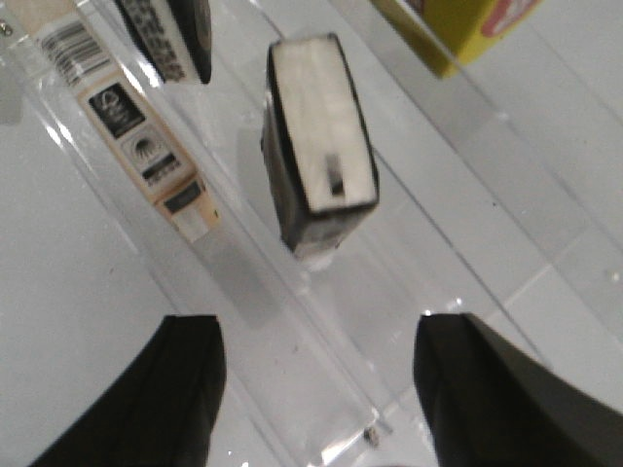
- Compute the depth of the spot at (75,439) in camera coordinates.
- 3.0 inches
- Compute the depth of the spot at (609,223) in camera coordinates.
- 12.1 inches
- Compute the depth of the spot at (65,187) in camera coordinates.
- 11.2 inches
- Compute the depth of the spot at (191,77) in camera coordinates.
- 8.3 inches
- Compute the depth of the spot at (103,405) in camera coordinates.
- 3.3 inches
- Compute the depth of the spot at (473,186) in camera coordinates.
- 12.0 inches
